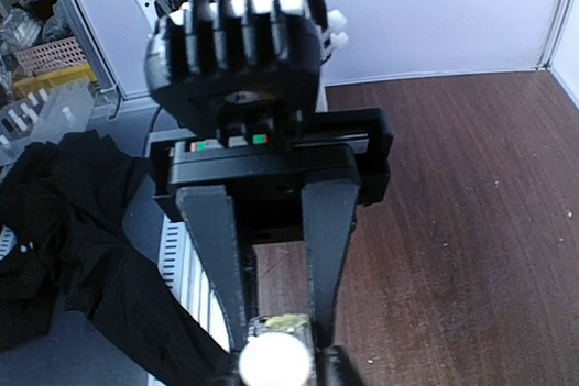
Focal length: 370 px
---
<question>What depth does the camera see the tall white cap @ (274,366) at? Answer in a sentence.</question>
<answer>Along the camera's viewing axis, the tall white cap @ (274,366) is 7.5 cm out.</answer>
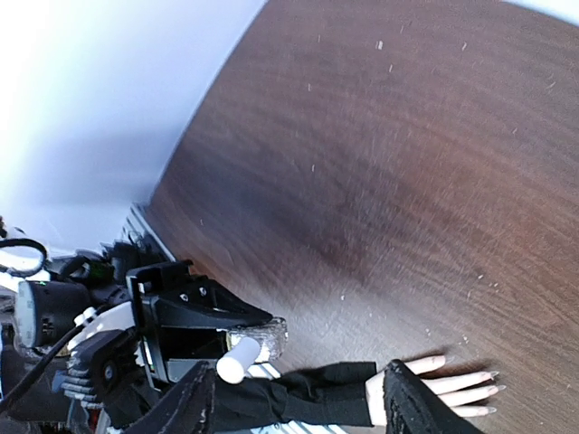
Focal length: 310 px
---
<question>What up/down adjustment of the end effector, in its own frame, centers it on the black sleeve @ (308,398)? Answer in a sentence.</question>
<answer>To line the gripper up with the black sleeve @ (308,398) in its own frame, it must move 26.2 cm down.</answer>
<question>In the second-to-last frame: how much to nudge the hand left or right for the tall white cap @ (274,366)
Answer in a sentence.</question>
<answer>The side offset from the fingertips to the tall white cap @ (274,366) works out to 0.3 cm left.</answer>
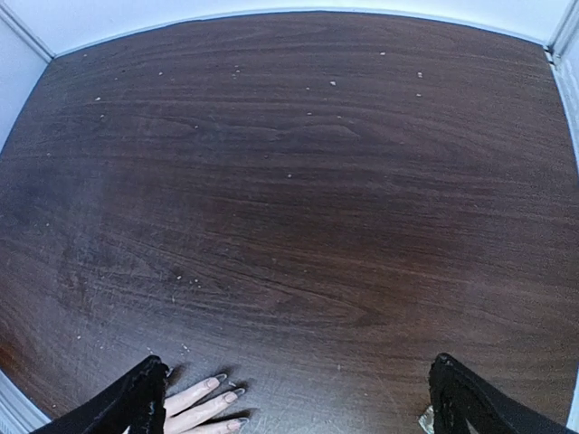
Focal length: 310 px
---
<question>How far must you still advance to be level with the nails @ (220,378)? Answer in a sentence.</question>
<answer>Depth-wise, along the approach, the nails @ (220,378) lies in front of the fingers by 11.8 cm.</answer>
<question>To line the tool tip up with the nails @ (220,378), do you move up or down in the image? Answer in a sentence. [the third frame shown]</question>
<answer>To face the nails @ (220,378) head-on, the arm should shift in its camera frame down.</answer>
